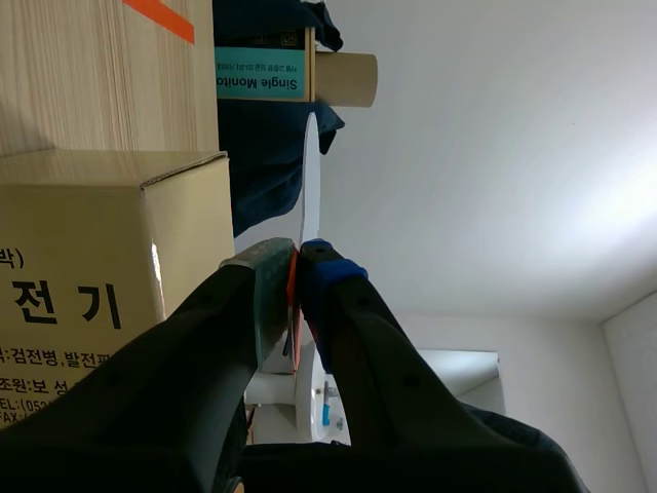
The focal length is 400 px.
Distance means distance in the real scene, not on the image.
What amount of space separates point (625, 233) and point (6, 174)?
2.074 metres

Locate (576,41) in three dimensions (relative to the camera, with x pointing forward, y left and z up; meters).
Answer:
(1.006, -0.614, 0.515)

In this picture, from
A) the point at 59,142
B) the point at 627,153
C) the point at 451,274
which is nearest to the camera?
the point at 59,142

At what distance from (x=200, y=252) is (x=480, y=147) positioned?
1.300 m

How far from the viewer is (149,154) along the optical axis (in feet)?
0.734

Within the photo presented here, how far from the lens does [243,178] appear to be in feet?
1.982

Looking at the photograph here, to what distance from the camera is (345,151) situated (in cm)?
139.7

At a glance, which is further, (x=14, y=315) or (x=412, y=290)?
(x=412, y=290)

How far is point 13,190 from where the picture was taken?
150 mm

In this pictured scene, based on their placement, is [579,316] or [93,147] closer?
[93,147]

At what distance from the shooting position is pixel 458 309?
2562 millimetres

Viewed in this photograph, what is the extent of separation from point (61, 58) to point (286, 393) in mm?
2370

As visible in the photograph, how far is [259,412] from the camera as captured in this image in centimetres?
240.8

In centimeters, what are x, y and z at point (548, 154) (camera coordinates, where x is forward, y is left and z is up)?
(134.2, -72.0, 30.2)

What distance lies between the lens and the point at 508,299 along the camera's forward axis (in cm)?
238.0

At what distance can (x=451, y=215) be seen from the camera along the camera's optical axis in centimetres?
167.6

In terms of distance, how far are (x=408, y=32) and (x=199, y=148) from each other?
778 millimetres

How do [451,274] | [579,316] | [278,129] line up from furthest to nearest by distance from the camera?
[579,316] → [451,274] → [278,129]

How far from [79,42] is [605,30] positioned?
3.843ft

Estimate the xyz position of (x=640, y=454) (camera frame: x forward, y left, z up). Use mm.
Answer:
(2315, -1783, -1228)

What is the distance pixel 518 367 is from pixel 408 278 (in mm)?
1057

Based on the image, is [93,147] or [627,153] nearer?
[93,147]

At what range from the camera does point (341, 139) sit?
4.423 feet
